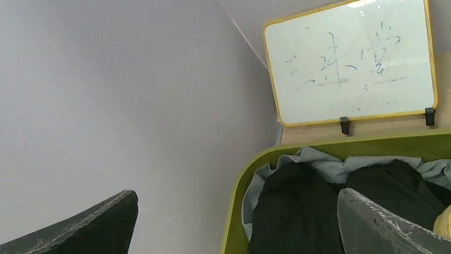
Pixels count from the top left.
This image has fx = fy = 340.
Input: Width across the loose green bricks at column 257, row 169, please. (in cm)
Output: no loose green bricks visible
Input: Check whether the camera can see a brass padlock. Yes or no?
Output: no
